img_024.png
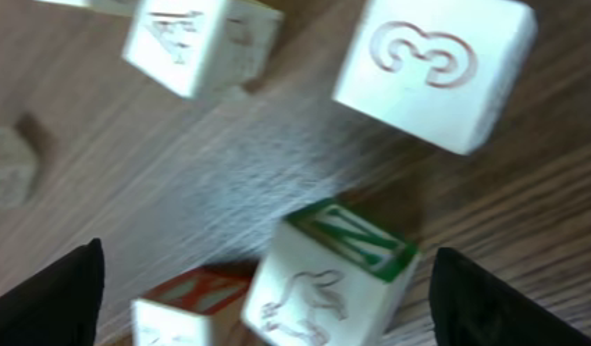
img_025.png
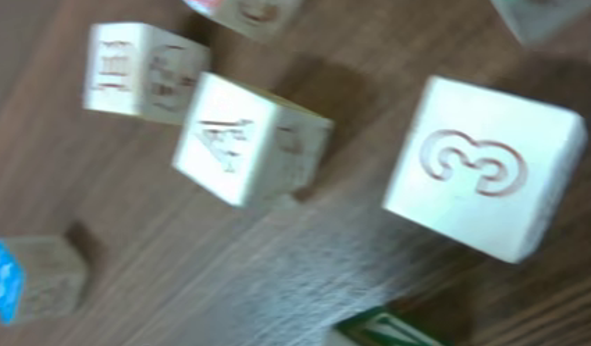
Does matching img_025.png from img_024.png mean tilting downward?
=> no
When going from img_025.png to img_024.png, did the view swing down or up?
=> down
